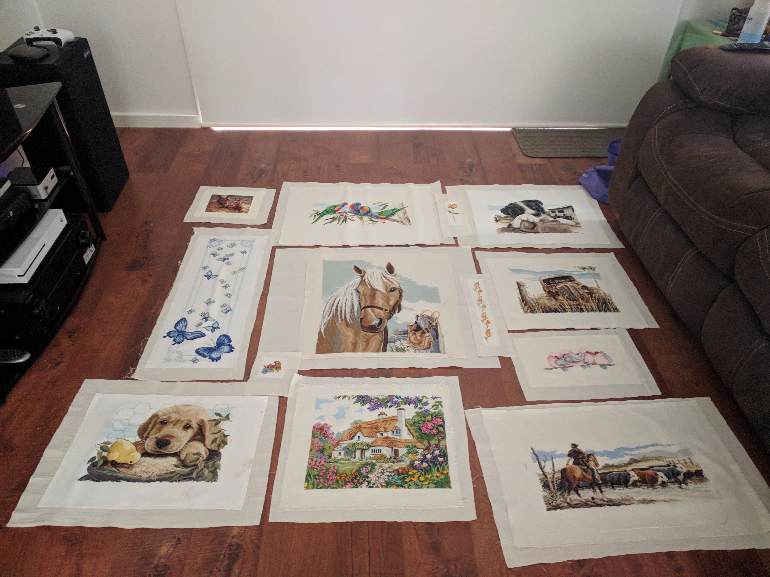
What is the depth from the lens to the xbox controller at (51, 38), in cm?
205.4
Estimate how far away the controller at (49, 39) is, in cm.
205.4
